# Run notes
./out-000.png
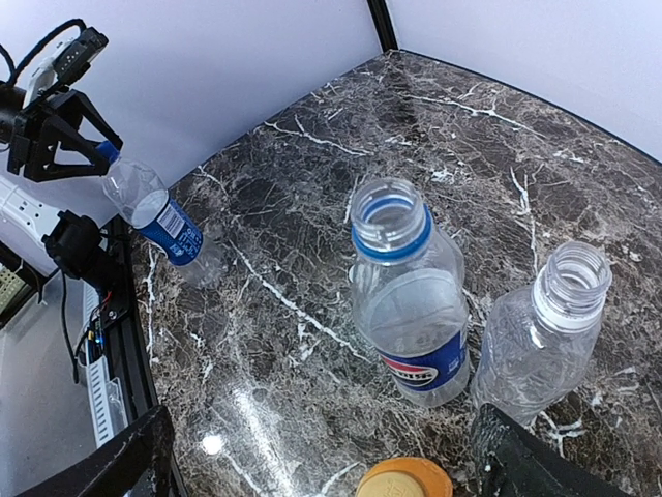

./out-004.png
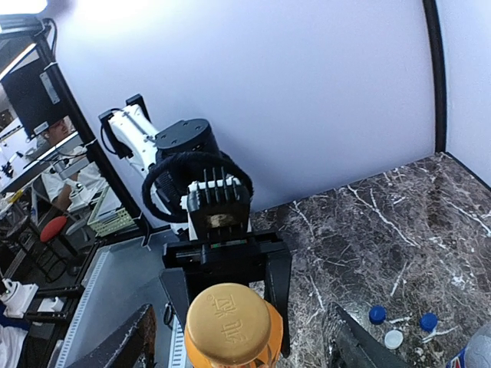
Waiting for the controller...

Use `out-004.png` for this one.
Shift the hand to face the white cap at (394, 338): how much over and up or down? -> 26 cm right and 28 cm down
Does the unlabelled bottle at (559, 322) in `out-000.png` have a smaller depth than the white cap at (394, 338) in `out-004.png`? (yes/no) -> Yes
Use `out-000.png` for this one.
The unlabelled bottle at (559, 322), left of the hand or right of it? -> Right
